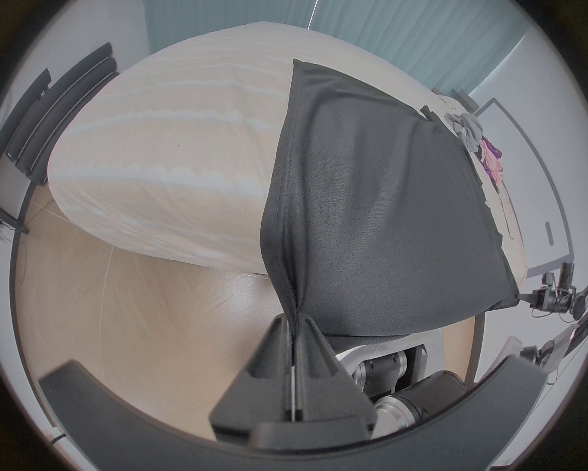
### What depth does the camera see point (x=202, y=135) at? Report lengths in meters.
approx. 0.12 m

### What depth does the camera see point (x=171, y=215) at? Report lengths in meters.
approx. 0.14 m

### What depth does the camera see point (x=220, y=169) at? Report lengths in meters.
approx. 0.12 m

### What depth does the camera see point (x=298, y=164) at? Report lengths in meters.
approx. 0.13 m

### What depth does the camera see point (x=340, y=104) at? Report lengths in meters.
approx. 0.17 m

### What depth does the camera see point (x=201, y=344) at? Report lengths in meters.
approx. 0.39 m

